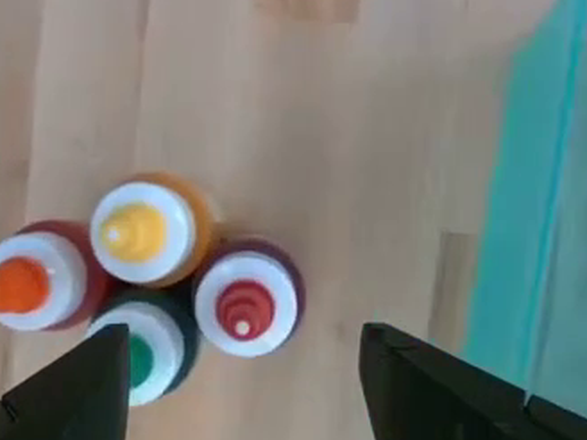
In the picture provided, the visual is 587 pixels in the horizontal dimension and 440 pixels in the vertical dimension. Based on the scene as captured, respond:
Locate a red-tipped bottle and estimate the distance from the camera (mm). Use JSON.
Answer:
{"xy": [247, 299], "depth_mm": 150}

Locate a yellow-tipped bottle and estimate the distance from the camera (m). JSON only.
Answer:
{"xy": [149, 229], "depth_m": 0.146}

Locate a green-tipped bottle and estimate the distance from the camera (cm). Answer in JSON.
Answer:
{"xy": [147, 349], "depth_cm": 15.0}

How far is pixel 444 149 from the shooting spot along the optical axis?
0.821ft

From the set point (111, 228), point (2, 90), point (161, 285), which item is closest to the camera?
point (111, 228)

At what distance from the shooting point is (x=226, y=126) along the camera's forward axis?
0.809ft

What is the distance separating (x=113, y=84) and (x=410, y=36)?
0.124 metres

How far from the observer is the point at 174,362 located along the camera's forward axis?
0.156 metres

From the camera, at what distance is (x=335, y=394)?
24.9cm

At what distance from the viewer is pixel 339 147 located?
24.8 centimetres

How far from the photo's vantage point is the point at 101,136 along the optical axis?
0.800 ft

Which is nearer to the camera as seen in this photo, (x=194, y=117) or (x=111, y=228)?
(x=111, y=228)

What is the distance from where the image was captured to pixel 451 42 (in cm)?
25.0

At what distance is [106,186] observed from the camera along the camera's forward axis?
0.801 feet

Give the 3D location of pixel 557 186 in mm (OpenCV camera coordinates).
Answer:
(104, -13, 252)

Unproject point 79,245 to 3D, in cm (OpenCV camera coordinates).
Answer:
(-6.2, 0.7, 16.1)

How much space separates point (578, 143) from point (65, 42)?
0.216 meters

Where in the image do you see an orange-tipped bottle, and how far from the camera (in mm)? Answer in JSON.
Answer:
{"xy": [31, 281], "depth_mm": 144}

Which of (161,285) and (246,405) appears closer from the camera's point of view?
(161,285)

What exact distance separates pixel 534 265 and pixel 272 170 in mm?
113

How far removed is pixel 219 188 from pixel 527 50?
0.134 m
